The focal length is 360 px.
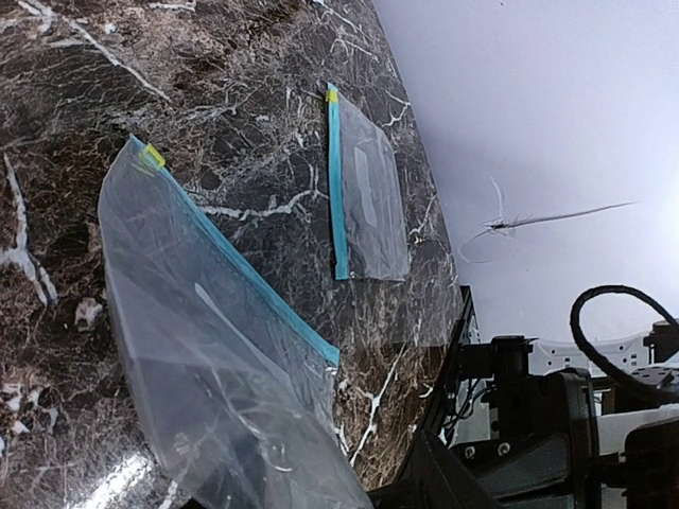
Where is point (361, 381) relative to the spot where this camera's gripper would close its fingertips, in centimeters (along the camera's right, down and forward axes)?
(2.7, 6.5, 24.1)

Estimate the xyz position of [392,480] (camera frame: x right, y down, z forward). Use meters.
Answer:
(0.071, 0.259, 0.362)

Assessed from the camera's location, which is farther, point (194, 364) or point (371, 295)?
point (371, 295)

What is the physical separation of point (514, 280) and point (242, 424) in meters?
0.680

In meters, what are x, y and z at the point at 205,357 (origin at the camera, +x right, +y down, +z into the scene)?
(-0.069, 0.056, 0.188)

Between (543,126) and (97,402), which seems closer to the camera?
(97,402)

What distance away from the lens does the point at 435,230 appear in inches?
23.66

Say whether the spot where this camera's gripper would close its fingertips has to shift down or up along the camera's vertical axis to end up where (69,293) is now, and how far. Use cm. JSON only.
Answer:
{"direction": "up", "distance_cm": 3.7}

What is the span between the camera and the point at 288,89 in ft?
0.983

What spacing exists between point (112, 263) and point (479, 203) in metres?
0.678

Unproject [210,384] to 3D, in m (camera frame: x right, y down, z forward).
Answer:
(-0.066, 0.071, 0.186)

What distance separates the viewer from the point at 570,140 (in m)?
0.556

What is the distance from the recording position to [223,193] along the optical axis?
22.5 centimetres

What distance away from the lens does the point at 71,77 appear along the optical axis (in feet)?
0.456

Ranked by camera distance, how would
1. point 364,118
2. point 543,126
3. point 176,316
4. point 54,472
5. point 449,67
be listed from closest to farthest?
point 54,472 → point 176,316 → point 364,118 → point 543,126 → point 449,67

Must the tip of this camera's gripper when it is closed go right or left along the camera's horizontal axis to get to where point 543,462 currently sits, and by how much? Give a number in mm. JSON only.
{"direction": "right", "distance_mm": 77}

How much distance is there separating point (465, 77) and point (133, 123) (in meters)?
0.629

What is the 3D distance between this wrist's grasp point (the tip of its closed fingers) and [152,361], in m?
0.115

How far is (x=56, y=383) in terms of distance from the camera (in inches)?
4.81

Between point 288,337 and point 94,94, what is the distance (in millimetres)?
202

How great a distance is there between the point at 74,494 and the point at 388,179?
434 mm

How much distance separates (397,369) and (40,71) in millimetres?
421

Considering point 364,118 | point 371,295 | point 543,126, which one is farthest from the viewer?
point 543,126

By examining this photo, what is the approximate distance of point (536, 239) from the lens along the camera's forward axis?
0.655 metres

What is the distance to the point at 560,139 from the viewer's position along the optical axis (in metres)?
0.564

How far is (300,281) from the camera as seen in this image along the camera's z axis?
0.279 meters

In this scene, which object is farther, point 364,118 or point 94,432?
point 364,118
